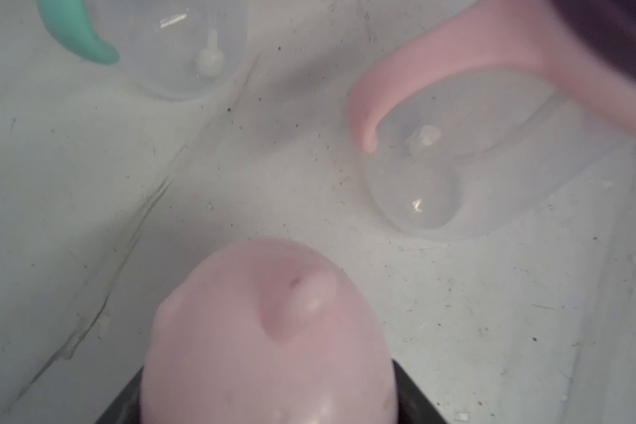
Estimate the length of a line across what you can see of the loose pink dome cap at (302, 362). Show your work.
True span: about 5.5 cm
Endpoints: (145, 362), (391, 362)
Apparent span = 391 - 145 = 246 px
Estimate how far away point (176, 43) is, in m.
0.219
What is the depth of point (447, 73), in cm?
9.4
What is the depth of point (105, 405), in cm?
15.1
